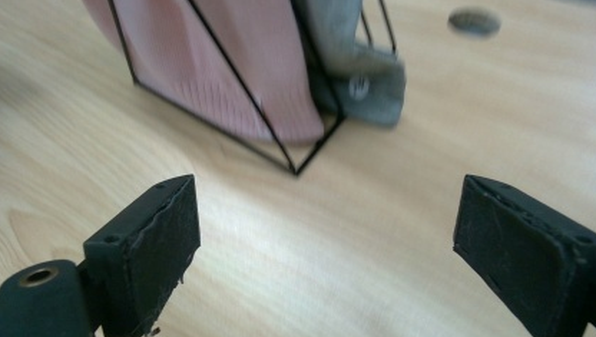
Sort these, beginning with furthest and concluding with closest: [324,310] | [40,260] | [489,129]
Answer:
[489,129]
[40,260]
[324,310]

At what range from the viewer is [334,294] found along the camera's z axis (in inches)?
6.95

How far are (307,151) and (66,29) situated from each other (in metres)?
0.338

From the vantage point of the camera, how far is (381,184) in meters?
0.215

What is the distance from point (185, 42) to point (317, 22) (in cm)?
9.0

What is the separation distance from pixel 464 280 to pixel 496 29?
260mm

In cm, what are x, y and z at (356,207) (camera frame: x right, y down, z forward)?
(3.8, 2.6, 20.6)

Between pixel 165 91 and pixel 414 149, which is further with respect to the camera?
pixel 165 91

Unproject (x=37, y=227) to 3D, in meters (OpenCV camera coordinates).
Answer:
(-0.181, 0.041, 0.216)

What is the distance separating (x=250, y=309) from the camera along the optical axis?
0.176 metres

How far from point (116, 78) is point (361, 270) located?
0.286 metres

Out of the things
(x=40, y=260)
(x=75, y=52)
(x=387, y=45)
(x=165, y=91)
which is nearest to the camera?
(x=40, y=260)

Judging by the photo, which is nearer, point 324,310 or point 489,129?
point 324,310

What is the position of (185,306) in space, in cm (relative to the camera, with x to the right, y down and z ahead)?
(-6.5, 8.0, 17.9)

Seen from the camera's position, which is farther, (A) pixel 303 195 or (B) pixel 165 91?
(B) pixel 165 91

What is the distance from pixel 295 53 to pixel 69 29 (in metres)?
0.331

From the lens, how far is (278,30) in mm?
173

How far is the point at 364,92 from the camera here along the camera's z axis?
23.3 cm

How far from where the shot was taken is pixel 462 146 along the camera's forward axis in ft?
0.746

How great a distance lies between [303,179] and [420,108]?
4.54 inches

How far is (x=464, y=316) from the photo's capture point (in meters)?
0.164

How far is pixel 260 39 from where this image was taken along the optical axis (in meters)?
0.175

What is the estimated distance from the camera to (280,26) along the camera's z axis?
17.1 centimetres
